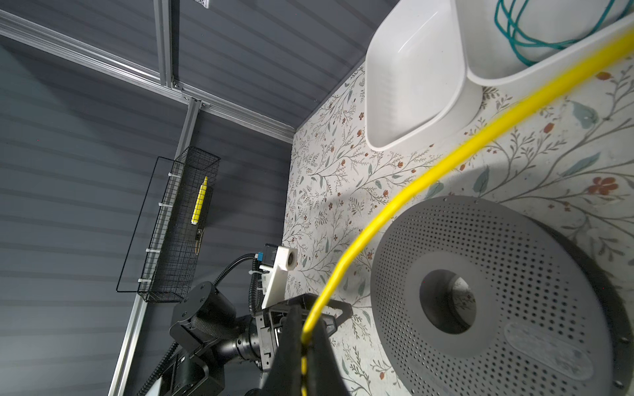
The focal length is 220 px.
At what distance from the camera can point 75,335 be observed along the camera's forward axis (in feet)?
1.740

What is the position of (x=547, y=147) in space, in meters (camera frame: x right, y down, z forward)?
(0.247, -0.043, 0.226)

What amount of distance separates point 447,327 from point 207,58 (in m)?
0.784

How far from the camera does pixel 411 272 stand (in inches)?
10.12

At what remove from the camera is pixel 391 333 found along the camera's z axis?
0.263 meters

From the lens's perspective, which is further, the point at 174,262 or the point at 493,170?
the point at 174,262

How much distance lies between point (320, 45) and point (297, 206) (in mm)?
435

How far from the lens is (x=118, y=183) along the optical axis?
24.87 inches

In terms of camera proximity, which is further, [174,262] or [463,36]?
[174,262]

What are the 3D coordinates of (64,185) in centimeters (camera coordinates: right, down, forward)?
(-62.5, -1.8, 57.7)

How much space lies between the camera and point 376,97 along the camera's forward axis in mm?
412

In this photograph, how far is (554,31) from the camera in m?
0.238

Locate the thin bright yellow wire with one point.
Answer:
(401, 195)

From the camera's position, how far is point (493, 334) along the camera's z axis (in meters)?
0.182

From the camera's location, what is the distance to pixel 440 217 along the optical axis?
0.240 m

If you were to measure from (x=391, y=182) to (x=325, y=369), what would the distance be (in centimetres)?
37.3

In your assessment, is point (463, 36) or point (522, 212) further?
point (463, 36)

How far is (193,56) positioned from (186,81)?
0.122 meters
